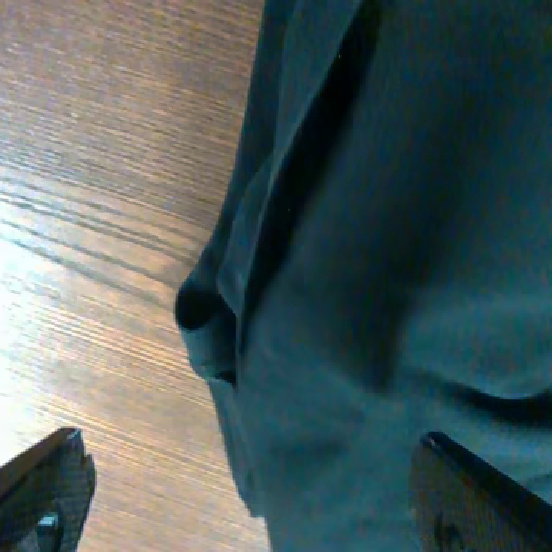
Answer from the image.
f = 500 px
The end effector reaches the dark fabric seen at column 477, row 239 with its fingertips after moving 7 cm to the right, 2 cm up and 7 cm forward.
